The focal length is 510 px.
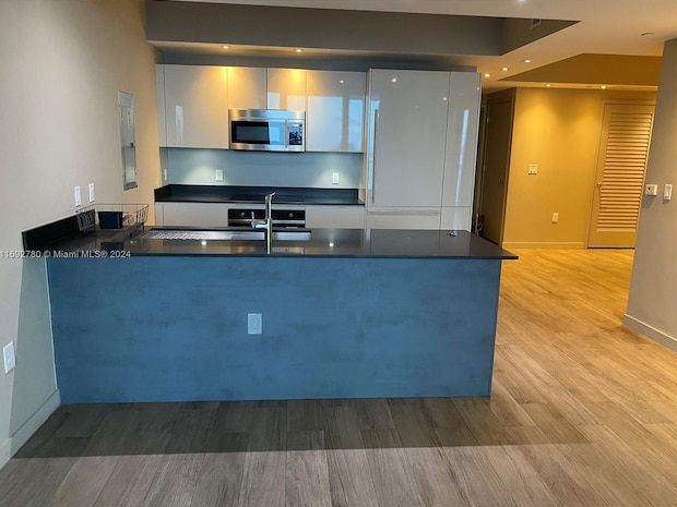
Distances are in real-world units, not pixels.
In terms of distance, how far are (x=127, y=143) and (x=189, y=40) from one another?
116 cm

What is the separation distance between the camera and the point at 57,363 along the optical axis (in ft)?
8.76

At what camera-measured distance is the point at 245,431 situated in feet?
8.30

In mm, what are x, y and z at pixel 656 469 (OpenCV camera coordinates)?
(1467, 996, 2319)

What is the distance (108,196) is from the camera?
3.33m

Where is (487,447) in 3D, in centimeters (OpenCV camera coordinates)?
(72, 94, 244)

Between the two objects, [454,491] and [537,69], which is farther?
[537,69]

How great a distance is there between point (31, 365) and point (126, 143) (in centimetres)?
185

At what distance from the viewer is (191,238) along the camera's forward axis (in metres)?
3.07

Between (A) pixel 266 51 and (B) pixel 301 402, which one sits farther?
(A) pixel 266 51

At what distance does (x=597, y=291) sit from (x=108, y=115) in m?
4.82

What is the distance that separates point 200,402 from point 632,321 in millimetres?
3503

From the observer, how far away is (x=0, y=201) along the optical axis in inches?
83.7

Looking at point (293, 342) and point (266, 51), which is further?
point (266, 51)

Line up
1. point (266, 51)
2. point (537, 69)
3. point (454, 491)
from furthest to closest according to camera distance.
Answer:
point (537, 69) > point (266, 51) > point (454, 491)

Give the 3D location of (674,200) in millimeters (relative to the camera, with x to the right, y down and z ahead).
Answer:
(2472, -394, 3709)

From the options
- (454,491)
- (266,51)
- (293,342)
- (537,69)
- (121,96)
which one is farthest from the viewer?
(537,69)

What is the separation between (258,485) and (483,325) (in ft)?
4.91

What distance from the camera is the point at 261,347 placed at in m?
2.78

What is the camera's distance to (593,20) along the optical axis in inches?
124

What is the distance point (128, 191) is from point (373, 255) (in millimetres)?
2149

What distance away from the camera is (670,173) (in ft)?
12.2

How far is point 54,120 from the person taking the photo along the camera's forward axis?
257 cm
